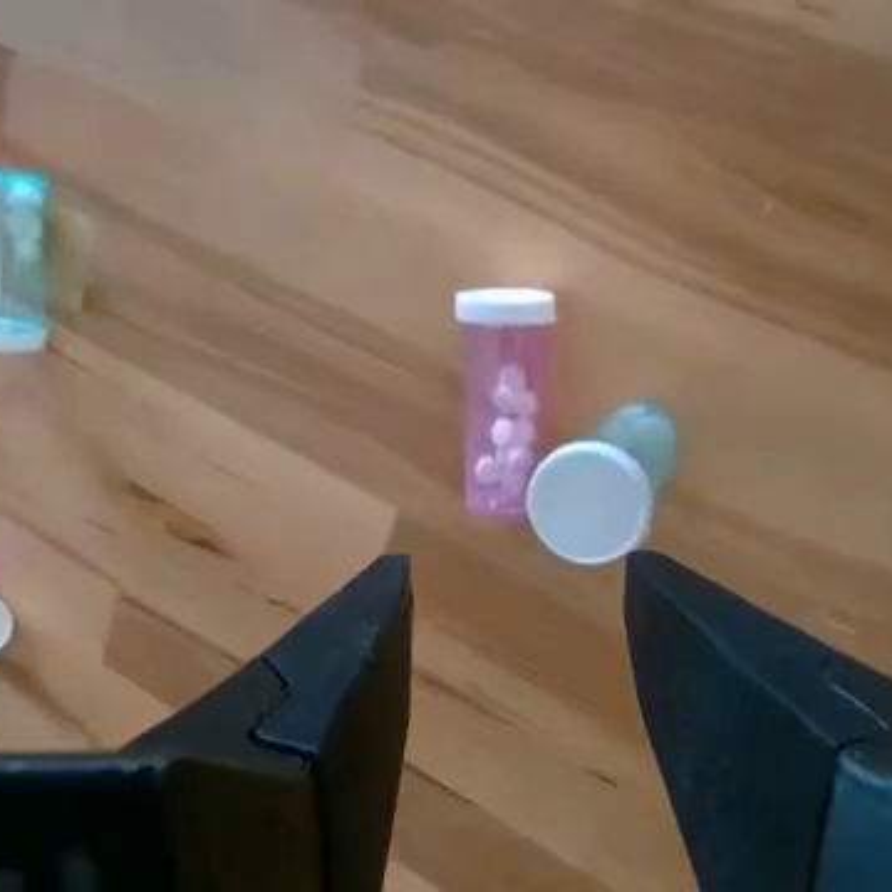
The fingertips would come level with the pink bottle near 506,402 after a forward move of 5 inches.
